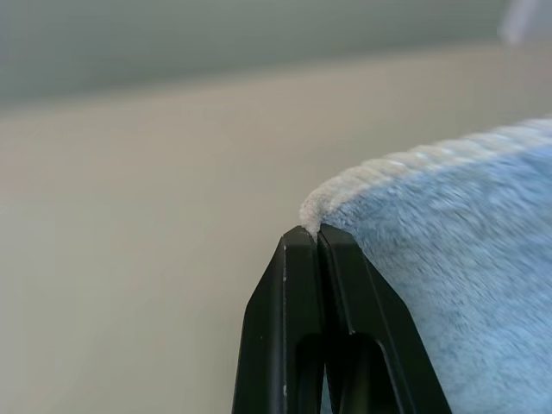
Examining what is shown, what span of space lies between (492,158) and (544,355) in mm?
64

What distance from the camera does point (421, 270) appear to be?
98 millimetres

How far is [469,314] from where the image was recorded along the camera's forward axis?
10.0 cm

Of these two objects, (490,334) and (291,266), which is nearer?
(291,266)

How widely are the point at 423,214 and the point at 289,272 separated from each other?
0.157ft

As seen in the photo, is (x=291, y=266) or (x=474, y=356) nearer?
(x=291, y=266)

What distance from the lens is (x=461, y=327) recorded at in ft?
0.329

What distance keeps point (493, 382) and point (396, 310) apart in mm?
66

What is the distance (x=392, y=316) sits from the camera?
0.210 feet

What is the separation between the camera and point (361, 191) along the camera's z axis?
0.300 ft

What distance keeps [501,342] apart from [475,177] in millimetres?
52

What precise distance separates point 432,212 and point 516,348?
5.1cm

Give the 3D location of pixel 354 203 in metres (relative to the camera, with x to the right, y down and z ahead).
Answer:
(0.021, -0.001, 0.091)

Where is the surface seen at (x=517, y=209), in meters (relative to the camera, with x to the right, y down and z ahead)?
(0.068, 0.000, 0.094)

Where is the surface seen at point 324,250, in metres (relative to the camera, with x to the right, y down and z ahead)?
(0.011, 0.010, 0.079)

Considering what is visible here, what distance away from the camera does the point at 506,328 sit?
0.333ft

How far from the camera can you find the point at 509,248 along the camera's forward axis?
97mm

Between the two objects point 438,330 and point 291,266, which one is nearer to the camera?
point 291,266

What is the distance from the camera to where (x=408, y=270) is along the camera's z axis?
3.85 inches

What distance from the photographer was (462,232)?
9.6cm

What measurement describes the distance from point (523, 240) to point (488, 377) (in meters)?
0.043
